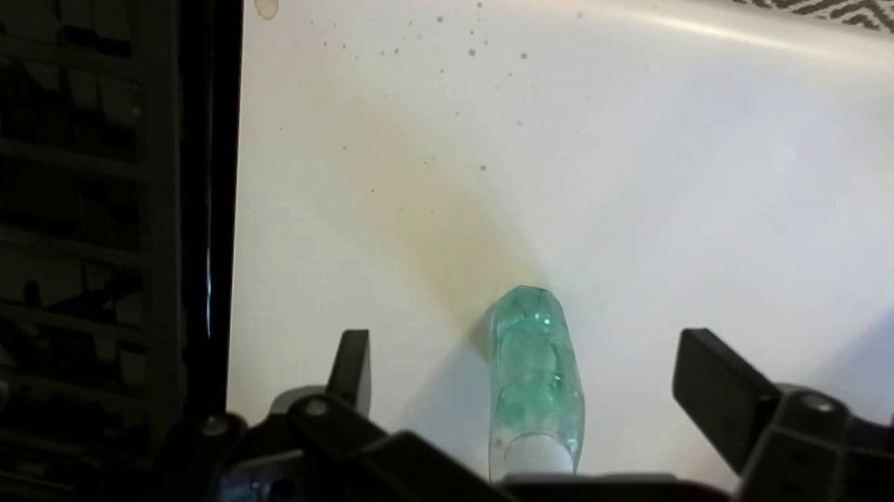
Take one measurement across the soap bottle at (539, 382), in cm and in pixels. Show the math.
True span ≈ 4.3 cm
Endpoints: (489, 384), (581, 382)
Span in pixels = √((581 - 489)² + (384 - 382)²) = 92 px
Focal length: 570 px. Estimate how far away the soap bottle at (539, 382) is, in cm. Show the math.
Depth = focal length · true span / span in pixels = 570 · 4.3 / 92 = 26.6 cm
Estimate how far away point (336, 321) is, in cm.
36.0
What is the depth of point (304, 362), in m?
0.38
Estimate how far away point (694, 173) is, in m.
0.29
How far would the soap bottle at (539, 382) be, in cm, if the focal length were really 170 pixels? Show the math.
Depth = focal length · true span / span in pixels = 170 · 4.3 / 92 = 7.9 cm
